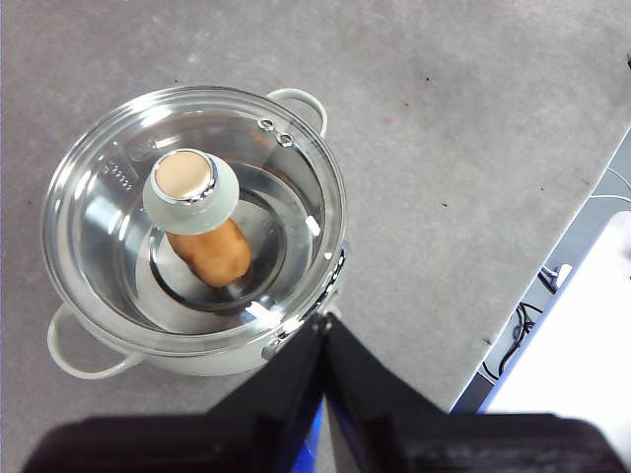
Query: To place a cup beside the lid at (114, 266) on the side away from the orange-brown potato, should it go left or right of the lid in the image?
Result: left
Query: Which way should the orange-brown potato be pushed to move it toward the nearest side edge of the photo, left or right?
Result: left
